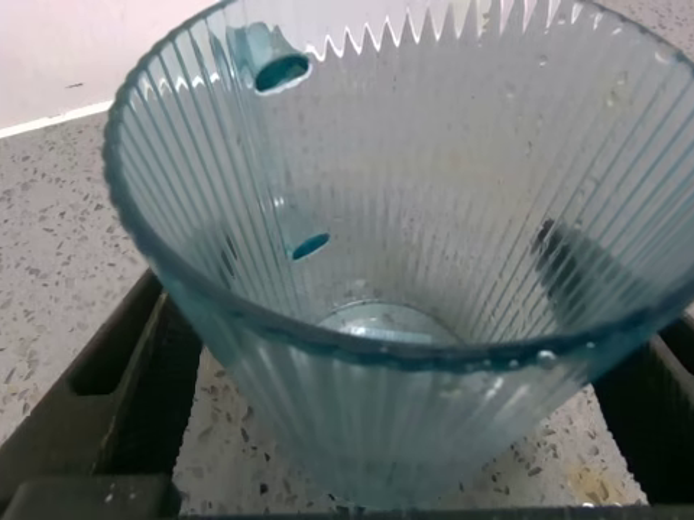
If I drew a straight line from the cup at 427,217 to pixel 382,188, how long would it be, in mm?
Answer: 16
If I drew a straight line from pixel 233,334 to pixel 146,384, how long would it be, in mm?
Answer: 34
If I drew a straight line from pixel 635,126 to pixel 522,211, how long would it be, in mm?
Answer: 34
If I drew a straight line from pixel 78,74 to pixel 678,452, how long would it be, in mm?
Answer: 270
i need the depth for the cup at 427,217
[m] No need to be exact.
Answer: 0.14
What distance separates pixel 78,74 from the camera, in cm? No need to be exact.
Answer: 23
